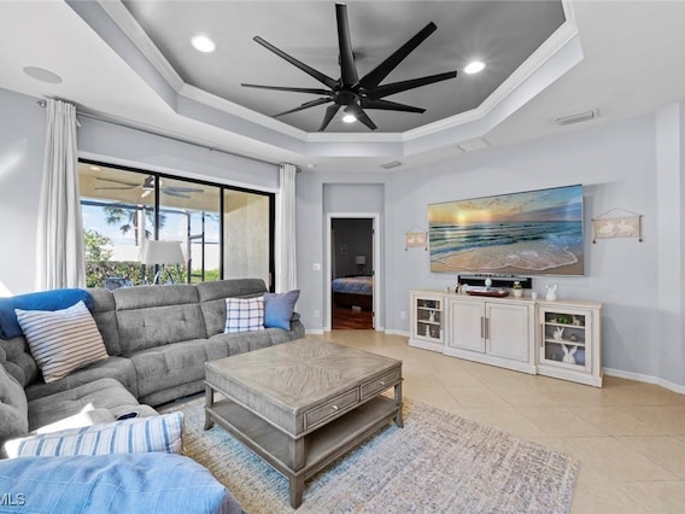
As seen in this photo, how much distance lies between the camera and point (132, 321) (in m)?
2.74

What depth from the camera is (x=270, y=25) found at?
238 cm

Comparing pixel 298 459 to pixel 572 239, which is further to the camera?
pixel 572 239

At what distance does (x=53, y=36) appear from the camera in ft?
6.50

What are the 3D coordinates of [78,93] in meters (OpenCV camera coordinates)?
(-2.37, -1.47, 2.70)

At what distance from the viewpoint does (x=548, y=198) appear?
12.6 ft

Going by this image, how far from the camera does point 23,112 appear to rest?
2.68 metres

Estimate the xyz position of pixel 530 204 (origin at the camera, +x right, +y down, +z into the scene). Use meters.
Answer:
(2.30, -0.65, 3.98)

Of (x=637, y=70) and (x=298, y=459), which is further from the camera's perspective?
(x=637, y=70)

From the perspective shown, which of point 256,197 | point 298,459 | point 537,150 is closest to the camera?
point 298,459

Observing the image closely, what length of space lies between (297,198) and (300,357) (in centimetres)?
344

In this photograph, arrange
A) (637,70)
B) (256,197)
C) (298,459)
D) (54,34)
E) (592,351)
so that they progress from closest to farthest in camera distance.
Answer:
1. (298,459)
2. (54,34)
3. (637,70)
4. (592,351)
5. (256,197)

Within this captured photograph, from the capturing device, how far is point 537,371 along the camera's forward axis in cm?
357

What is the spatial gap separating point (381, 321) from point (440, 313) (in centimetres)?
139

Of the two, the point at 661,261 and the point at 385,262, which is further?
the point at 385,262

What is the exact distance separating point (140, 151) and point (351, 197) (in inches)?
127

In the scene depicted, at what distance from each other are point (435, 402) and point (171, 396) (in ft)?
7.51

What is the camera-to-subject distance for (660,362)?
10.8 feet

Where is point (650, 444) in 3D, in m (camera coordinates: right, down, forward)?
(2.11, 1.29, 2.25)

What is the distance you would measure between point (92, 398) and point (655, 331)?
4.90 m

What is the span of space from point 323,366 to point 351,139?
3.39 metres

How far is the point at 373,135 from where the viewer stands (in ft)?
14.9

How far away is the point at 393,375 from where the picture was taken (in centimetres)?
229
